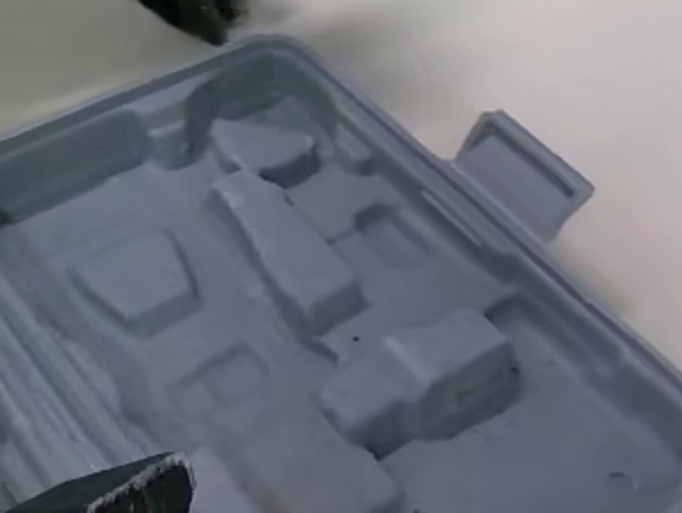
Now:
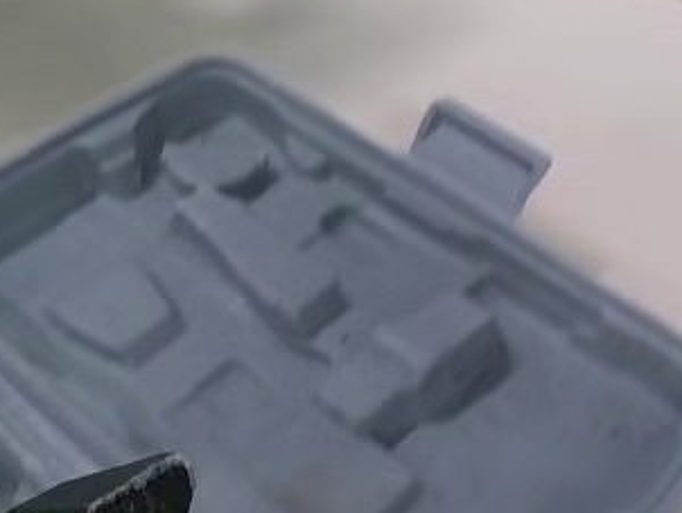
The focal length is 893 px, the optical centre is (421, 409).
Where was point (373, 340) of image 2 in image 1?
[383, 345]
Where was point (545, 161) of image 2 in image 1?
[587, 189]
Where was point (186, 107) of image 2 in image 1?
[244, 84]
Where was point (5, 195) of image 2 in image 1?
[51, 149]
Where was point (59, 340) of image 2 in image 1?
[77, 300]
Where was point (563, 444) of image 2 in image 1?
[556, 480]
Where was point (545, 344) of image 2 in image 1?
[558, 375]
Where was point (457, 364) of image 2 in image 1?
[462, 383]
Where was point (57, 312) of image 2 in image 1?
[80, 273]
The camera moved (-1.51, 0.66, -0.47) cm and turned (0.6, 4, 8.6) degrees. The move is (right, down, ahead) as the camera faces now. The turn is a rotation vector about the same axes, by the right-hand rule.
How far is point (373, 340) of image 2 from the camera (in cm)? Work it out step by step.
In image 1: (383, 345)
Lens distortion: small
Corrected for the turn = (383, 345) rotated by (-0.6, -4, -8.6) degrees = (312, 365)
Shift in x = 312 − 373 = -61 px
Pixels from centre = 312 − 421 = -109 px
Depth = (focal length × move right − pixels from centre × move ahead) ÷ shift = (893 × (-1.51) − (-109) × (-0.47)) ÷ (-61) = (-1348.43 − 51.23) ÷ (-61) = -1399.66 ÷ (-61) = 22.9 cm
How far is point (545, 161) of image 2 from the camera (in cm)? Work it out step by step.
In image 1: (587, 189)
Lens distortion: small
Corrected for the turn = (587, 189) rotated by (-0.6, -4, -8.6) degrees = (490, 183)
Shift in x = 490 − 545 = -55 px
Pixels from centre = 490 − 421 = 69 px
Depth = (focal length × move right − pixels from centre × move ahead) ÷ shift = (893 × (-1.51) − 69 × (-0.47)) ÷ (-55) = (-1348.43 − (-32.43)) ÷ (-55) = -1316 ÷ (-55) = 23.9 cm
